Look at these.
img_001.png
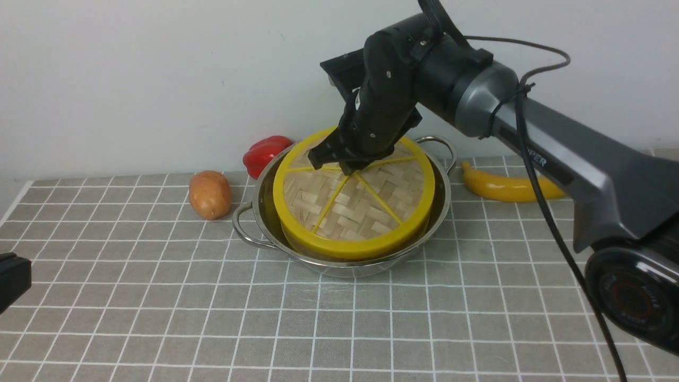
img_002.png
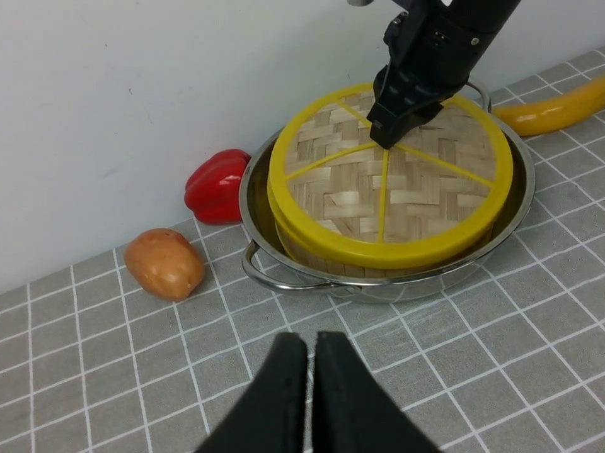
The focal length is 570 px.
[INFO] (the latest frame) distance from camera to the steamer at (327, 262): 48.9 cm
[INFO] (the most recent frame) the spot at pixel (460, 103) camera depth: 54.8 cm
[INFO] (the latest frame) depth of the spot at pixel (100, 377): 50.8 cm
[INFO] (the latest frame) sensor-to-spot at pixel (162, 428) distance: 46.2 cm
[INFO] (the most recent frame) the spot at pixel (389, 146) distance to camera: 49.3 cm
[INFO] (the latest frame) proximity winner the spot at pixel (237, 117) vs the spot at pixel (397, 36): The spot at pixel (397, 36)
